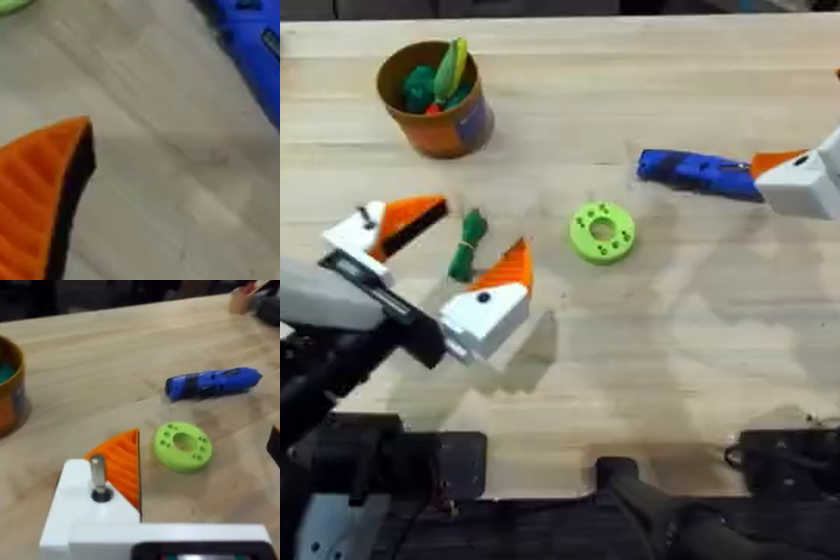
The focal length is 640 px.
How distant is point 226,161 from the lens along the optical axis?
43.9 centimetres

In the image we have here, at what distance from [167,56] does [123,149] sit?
68 mm

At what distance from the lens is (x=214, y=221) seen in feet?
1.442

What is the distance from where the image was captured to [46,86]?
419mm

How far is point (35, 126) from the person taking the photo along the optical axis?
16.54 inches

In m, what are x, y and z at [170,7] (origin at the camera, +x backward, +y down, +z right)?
(-0.428, -0.089, 0.021)

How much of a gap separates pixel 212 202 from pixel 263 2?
139 mm

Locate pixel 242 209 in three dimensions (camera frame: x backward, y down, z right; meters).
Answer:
(-0.442, 0.048, 0.071)

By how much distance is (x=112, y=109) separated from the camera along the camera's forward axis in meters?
0.426

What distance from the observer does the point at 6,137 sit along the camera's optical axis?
417mm

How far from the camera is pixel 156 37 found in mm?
428

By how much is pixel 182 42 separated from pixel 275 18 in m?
0.066

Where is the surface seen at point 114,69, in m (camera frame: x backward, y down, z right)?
(-0.424, -0.047, -0.016)

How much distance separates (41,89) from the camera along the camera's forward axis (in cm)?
41.9

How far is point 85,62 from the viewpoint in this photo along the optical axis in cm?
42.2
